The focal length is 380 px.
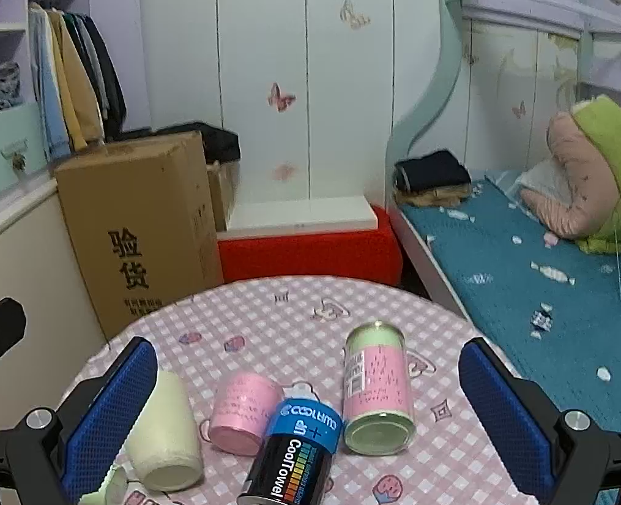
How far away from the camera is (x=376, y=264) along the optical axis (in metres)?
1.597

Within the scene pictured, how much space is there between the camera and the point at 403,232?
1.594 meters

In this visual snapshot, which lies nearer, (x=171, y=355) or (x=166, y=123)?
(x=171, y=355)

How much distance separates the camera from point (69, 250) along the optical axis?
3.647ft

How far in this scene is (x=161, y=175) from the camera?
101.1cm

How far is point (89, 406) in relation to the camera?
7.4 centimetres

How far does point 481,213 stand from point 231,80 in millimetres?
1255

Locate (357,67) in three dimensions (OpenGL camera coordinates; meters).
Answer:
(0.218, 0.839, -1.568)

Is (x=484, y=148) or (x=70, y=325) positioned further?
(x=484, y=148)

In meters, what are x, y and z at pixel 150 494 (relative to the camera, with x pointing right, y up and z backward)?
(-0.153, -0.237, -0.287)

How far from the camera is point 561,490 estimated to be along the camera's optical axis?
1.87 inches

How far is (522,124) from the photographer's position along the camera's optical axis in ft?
5.578

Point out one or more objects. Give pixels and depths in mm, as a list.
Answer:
- bunk bed (581, 266): 1090 mm

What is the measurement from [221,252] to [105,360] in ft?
3.521

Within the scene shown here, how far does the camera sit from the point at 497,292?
3.358 feet

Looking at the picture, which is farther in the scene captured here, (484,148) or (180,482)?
(484,148)

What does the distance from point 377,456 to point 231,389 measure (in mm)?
159

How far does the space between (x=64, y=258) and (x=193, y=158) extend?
0.565 m
